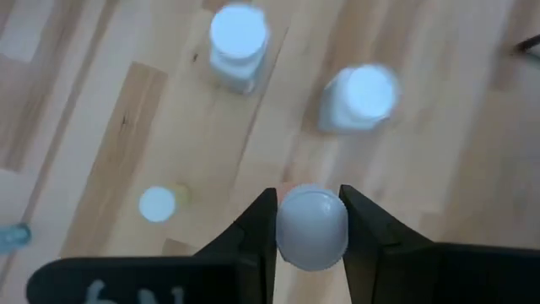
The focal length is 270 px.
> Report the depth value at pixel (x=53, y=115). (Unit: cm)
25.9cm
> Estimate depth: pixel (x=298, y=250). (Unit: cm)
8.8cm
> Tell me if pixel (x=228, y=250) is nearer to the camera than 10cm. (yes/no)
yes
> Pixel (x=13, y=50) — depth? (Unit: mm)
258mm
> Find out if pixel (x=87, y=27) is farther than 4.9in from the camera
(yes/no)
yes
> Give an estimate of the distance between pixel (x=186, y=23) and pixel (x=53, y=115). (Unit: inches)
6.1in
